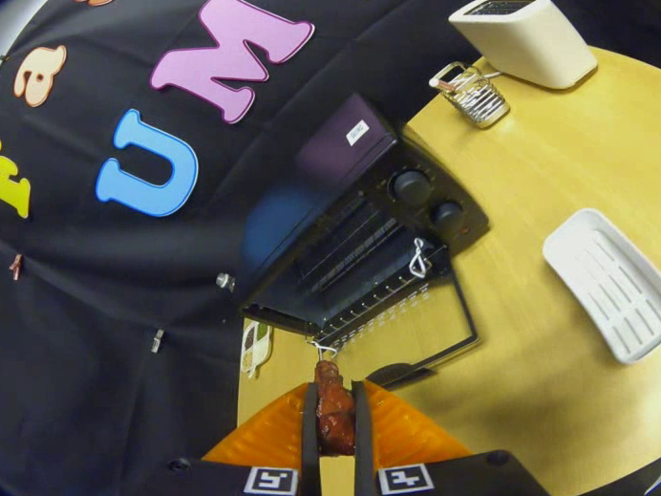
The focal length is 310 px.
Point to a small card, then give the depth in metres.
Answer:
[256,347], 0.706 metres

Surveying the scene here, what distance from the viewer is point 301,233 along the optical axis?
0.331m

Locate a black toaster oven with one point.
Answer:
[371, 218]

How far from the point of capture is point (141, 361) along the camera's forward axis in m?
0.879

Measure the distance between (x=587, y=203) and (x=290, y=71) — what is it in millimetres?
699

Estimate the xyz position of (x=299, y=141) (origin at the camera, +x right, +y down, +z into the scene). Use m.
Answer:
(-0.080, -0.315, 0.766)

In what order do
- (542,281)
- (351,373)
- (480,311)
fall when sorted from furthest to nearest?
(351,373), (480,311), (542,281)

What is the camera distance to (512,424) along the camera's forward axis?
215 millimetres

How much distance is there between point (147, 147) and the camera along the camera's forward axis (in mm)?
726

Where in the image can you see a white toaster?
(523, 36)

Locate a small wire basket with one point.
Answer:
(476, 97)

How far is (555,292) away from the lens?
0.253 meters

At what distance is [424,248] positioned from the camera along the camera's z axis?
35.9cm

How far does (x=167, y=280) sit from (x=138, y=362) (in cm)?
35.9

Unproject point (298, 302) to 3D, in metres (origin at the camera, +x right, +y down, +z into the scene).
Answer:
(-0.050, 0.098, 0.482)

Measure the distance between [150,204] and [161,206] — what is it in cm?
4.0

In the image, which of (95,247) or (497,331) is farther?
(95,247)

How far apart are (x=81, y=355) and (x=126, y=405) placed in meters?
0.257

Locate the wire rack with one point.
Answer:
(373, 308)

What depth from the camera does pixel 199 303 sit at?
1.024 m

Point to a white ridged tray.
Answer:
(614, 285)

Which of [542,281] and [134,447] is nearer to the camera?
[542,281]

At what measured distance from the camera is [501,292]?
309 millimetres
